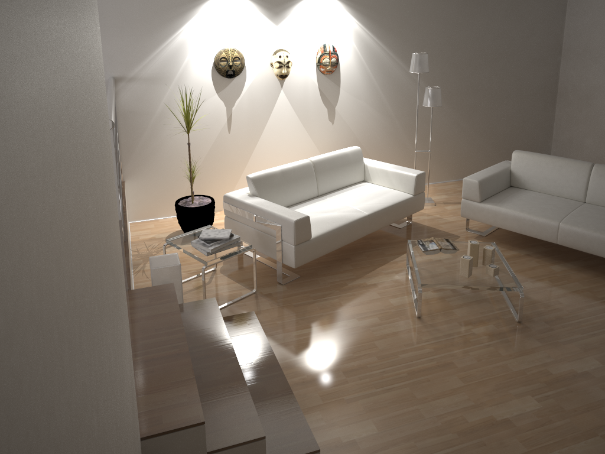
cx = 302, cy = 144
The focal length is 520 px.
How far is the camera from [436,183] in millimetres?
6500

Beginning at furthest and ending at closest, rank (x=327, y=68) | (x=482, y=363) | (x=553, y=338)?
(x=327, y=68)
(x=553, y=338)
(x=482, y=363)

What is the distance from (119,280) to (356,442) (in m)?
1.82

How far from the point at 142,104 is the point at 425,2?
10.9ft

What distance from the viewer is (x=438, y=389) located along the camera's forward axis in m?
2.90

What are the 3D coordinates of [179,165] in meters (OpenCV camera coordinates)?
(-1.27, 0.22, 5.37)

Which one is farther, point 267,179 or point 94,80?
point 267,179

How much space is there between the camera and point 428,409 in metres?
2.76

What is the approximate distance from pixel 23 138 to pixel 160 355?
8.29ft

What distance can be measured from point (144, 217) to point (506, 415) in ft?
12.6

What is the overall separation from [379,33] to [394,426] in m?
4.15

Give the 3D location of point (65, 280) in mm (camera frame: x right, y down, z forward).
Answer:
(-163, 94, 357)

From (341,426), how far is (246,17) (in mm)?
3861

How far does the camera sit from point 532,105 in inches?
266

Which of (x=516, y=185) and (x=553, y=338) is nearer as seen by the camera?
(x=553, y=338)

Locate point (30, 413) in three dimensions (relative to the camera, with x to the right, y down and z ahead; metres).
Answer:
(-0.11, 0.11, 0.22)

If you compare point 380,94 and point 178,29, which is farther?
point 380,94

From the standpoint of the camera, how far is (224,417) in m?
2.31

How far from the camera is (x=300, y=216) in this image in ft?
12.8

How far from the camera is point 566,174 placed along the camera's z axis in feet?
15.6

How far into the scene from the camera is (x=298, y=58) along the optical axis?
5541mm

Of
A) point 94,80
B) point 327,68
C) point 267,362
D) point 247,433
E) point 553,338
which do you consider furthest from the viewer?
point 327,68

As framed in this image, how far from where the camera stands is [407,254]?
4.32 meters
